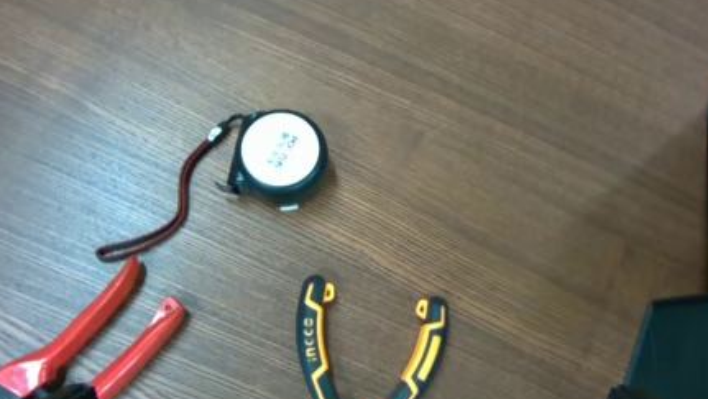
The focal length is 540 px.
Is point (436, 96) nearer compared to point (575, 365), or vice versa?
point (575, 365)

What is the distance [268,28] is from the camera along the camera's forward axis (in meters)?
0.37

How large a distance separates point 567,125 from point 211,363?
0.29m

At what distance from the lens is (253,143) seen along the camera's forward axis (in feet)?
1.01

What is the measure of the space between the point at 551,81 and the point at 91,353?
0.36m

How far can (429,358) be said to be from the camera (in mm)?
306

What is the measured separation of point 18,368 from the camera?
0.904 feet

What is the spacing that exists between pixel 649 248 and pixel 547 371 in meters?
0.12

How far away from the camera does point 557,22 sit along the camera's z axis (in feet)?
1.35

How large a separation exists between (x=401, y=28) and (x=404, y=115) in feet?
0.22

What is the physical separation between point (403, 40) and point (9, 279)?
0.29 metres

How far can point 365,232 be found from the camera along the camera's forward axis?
342 mm

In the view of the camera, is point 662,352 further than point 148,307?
Yes

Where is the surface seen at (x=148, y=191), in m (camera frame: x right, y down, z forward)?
(-0.125, -0.005, 0.326)

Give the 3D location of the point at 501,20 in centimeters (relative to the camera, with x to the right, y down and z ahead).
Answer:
(11.1, -13.4, 40.3)

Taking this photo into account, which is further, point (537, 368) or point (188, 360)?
point (537, 368)

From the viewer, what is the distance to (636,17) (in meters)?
0.43

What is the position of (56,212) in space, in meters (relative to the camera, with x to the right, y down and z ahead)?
(-0.175, 0.008, 0.313)

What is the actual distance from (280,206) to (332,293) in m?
0.06

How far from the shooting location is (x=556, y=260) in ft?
1.18

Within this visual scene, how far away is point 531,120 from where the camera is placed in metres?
0.38
